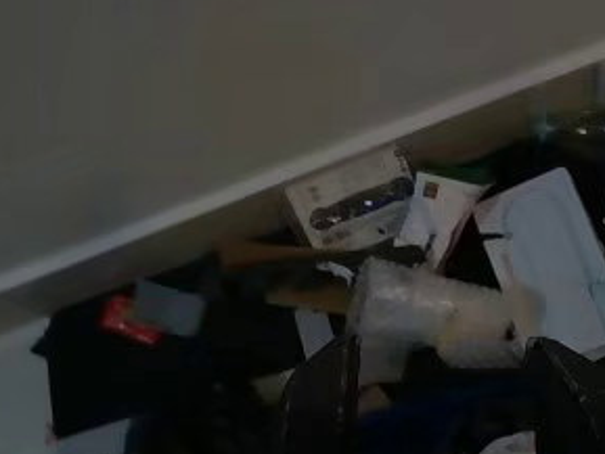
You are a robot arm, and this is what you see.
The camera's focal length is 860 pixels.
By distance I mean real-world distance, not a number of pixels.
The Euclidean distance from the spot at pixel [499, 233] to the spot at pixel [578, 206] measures 6.7 cm.
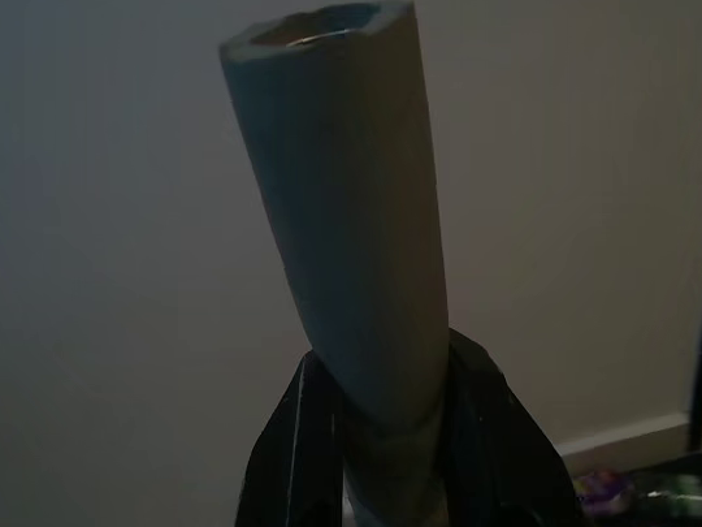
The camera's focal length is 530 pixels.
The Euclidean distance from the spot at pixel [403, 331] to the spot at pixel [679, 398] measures 81.0 cm.
